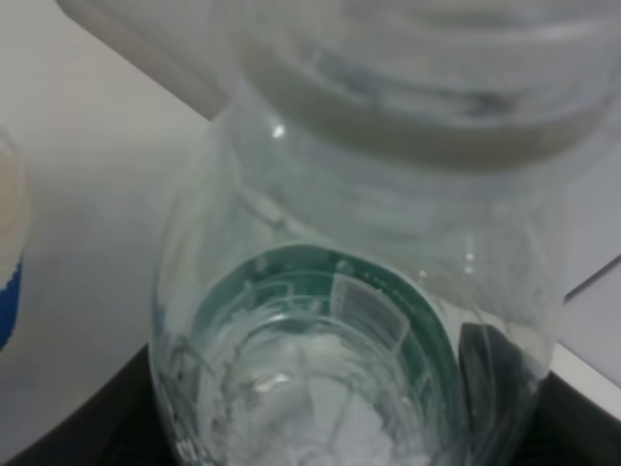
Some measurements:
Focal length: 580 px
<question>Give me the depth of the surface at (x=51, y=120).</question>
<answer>approx. 32.8 centimeters</answer>
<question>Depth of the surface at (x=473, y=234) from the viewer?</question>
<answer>approx. 35.7 centimeters</answer>
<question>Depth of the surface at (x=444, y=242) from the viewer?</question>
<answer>approx. 35.5 centimeters</answer>
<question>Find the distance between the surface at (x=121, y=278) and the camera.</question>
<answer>approx. 28.6 centimeters</answer>
